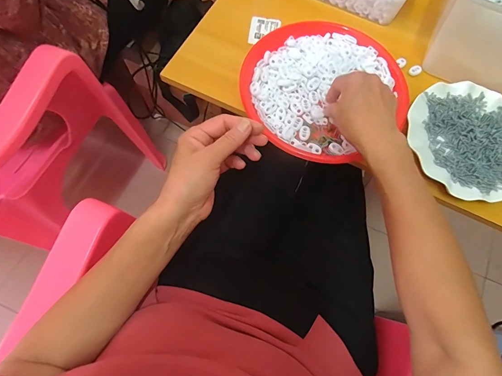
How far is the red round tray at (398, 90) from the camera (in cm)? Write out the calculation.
Edges: (238, 89), (408, 89)
Physical span ≈ 25.1 cm
Apparent span = 408 − 238 = 170 px
Focal length ≈ 310 px
Distance from the camera = focal length × physical span ÷ apparent span = 310 × 25.1 ÷ 170 = 45.8 cm
